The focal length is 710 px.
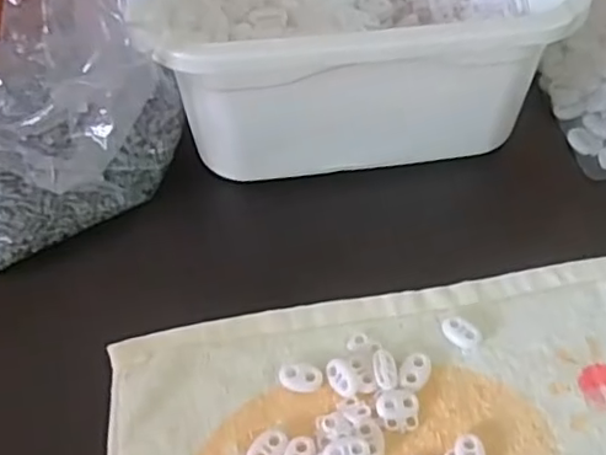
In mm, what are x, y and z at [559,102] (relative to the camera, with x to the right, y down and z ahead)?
(182, -88, 490)

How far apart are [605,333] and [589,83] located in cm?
20.1

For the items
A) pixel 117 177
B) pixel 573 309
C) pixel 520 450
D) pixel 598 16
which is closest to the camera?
pixel 520 450

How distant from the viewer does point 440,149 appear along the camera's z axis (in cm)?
46.1

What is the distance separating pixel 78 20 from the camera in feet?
1.335

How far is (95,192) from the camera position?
436 mm

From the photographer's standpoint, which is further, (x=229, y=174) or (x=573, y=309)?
(x=229, y=174)

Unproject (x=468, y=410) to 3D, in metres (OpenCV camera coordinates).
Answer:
(0.086, 0.094, 0.359)

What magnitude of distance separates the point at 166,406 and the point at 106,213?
0.134m

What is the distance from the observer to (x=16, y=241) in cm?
42.3

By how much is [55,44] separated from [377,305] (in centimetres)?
23.0

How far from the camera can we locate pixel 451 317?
0.390 meters

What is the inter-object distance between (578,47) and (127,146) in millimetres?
326

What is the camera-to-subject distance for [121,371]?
38.0cm

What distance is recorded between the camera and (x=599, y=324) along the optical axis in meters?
0.388

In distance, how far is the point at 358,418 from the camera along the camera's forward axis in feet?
1.159

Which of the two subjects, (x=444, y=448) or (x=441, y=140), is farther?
(x=441, y=140)

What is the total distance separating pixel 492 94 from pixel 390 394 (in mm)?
195

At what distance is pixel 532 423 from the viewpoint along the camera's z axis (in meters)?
0.355

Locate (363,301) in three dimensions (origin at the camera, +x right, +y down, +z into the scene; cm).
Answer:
(3.4, 4.2, 39.7)

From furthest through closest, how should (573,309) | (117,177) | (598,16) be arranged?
(598,16) → (117,177) → (573,309)

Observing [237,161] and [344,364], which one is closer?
[344,364]

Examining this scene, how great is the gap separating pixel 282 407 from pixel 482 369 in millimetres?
108
